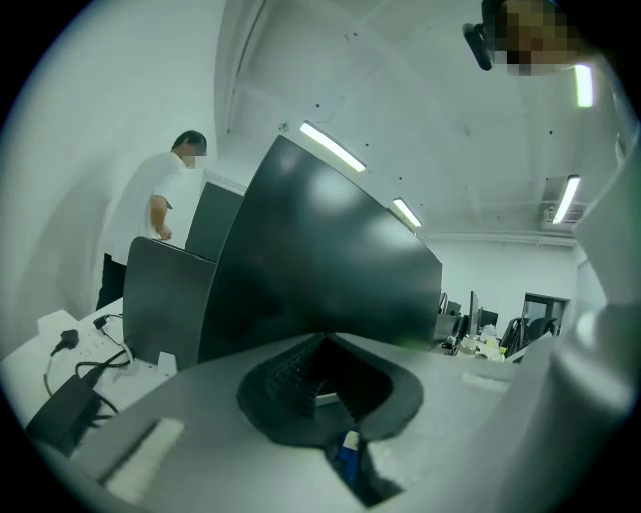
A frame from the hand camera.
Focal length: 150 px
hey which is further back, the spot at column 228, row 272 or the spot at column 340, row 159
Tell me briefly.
The spot at column 340, row 159.
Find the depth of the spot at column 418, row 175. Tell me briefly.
The camera is 2.47 m from the spot at column 418, row 175.
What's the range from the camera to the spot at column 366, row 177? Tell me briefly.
Close to 3.03 m.
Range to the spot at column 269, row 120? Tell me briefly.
The spot at column 269, row 120 sits about 2.12 m away.
